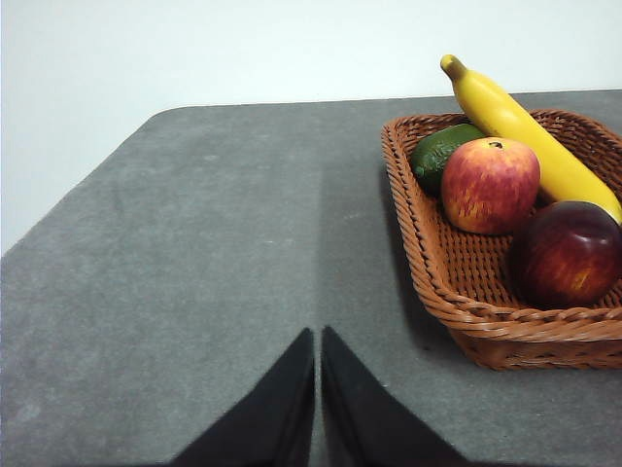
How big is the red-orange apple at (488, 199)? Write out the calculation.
Physical size: about 7.2 cm
Endpoints: (485, 234), (494, 138)
Apparent size = sqrt((494 - 485)^2 + (234 - 138)^2) = 96 px
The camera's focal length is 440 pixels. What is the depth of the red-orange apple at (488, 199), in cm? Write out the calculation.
Depth = focal length * physical size / apparent size = 440 * 7.2 / 96 = 33.0 cm
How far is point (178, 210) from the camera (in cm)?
42.4
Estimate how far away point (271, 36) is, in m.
0.655
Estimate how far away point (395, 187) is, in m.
0.320
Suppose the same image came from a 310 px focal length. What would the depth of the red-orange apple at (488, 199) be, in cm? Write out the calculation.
Depth = focal length * physical size / apparent size = 310 * 7.2 / 96 = 23.2 cm
